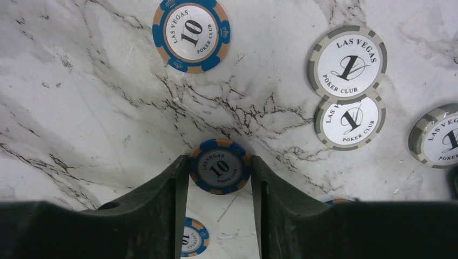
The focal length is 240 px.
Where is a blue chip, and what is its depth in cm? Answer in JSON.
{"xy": [191, 28], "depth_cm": 12.0}
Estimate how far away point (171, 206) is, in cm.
9.2
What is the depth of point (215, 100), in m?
0.136
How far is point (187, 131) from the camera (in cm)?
14.4
